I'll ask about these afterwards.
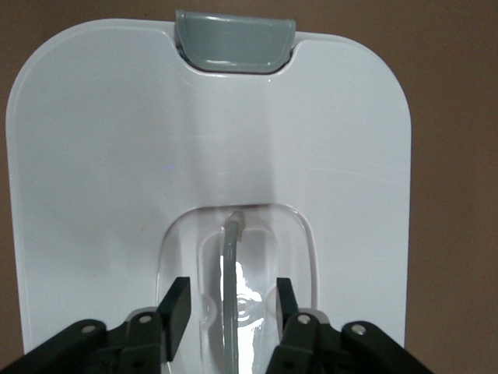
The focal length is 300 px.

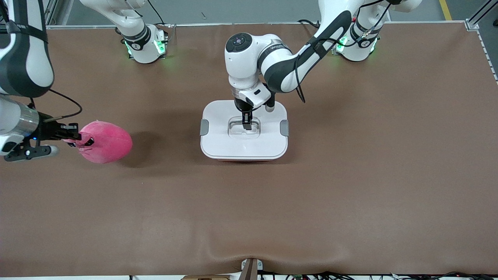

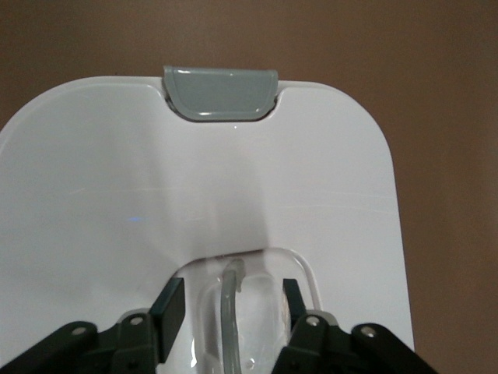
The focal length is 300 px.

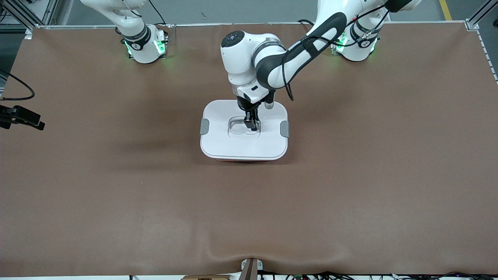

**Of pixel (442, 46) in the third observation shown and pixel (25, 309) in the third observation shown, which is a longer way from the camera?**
Pixel (442, 46) in the third observation shown

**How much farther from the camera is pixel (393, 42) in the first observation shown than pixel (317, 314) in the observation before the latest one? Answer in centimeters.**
22.7 cm

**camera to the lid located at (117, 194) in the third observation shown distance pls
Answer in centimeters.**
15.9 cm

